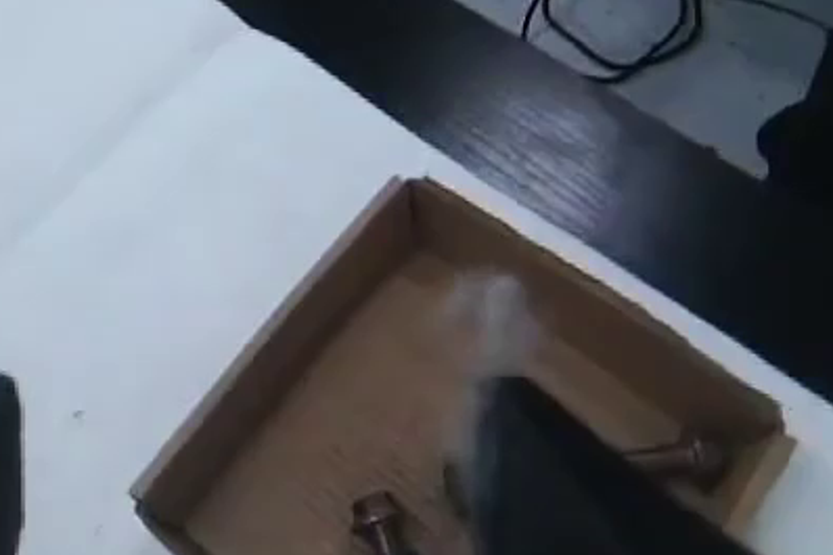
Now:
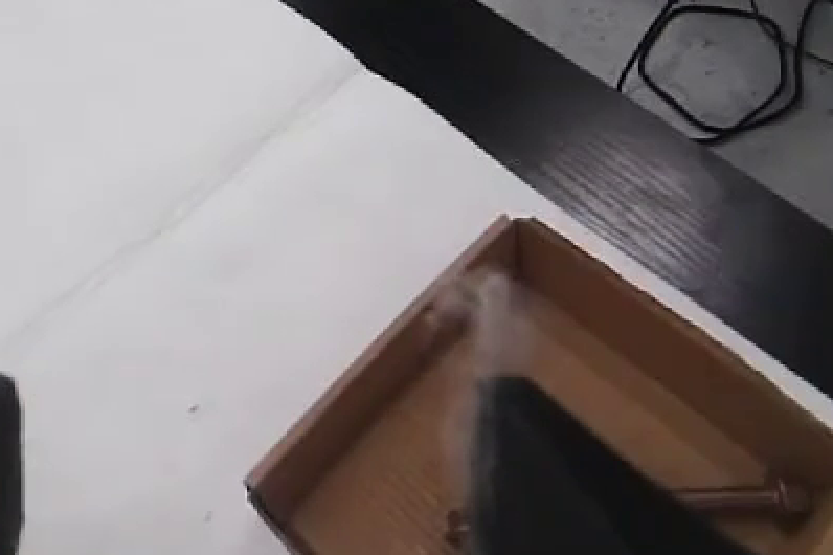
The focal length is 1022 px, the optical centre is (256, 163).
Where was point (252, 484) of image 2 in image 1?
[139, 494]
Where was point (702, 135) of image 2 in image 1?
[605, 73]
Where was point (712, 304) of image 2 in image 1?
[618, 256]
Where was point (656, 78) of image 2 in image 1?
[559, 19]
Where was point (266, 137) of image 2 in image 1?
[143, 107]
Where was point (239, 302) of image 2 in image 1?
[121, 291]
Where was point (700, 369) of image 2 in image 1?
[608, 328]
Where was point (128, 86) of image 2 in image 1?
out of view
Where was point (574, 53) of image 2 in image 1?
out of view
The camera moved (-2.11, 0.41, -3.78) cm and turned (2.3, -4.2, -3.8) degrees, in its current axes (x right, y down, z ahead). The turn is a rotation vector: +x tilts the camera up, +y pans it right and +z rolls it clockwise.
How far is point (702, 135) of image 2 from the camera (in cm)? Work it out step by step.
Match in image 1: (605, 73)
Lens distortion: small
Corrected for the turn = (605, 73) rotated by (-2.3, 4.2, 3.8) degrees = (694, 139)
Parallax in x = 694 - 702 = -8 px, too small to triangulate
Depth ≈ 136.8 cm
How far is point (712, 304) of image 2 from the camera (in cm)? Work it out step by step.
Match in image 1: (618, 256)
Lens distortion: small
Corrected for the turn = (618, 256) rotated by (-2.3, 4.2, 3.8) degrees = (698, 328)
Parallax in y = 328 - 304 = 24 px
Pixels from centre = 328 - 163 = 165 px
Depth = (focal length * move down - pixels from centre * move ahead) / parallax = (1022 * 0.41 - 165 * (-3.78)) / 24 = (419.02 - (-623.7)) / 24 = 1042.72 / 24 = 43.4 cm
